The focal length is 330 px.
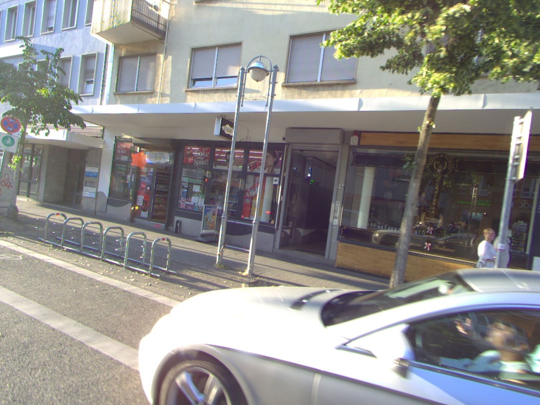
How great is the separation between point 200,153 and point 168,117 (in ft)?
5.10

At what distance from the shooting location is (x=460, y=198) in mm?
16663

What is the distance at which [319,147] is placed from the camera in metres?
9.53

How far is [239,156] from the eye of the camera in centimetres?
1088

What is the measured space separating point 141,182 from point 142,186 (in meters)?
0.31

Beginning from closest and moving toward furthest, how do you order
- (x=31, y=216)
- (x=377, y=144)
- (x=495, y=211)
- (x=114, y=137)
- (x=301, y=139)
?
(x=377, y=144) < (x=301, y=139) < (x=31, y=216) < (x=114, y=137) < (x=495, y=211)

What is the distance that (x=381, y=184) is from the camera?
42.3ft

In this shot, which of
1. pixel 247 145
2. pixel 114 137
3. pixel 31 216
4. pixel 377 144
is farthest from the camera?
pixel 114 137

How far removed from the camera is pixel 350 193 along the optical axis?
10572mm

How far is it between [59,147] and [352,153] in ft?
47.9

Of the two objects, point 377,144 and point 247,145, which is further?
point 247,145

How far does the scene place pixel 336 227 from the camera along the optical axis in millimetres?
9236

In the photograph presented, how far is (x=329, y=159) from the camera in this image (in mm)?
11919

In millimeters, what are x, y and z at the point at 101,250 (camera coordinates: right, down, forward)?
(-3771, 1032, 7474)

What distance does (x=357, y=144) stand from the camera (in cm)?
894

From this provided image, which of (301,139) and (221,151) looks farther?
(221,151)

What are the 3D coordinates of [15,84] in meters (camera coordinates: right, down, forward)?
(-6.53, -2.92, 8.74)

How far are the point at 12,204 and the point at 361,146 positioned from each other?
9.96 metres

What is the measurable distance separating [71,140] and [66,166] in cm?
465

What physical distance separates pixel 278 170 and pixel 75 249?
18.7ft

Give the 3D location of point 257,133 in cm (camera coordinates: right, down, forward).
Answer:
(-40, -211, 1065)

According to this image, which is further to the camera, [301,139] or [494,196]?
[494,196]

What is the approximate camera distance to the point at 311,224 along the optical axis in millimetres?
12342
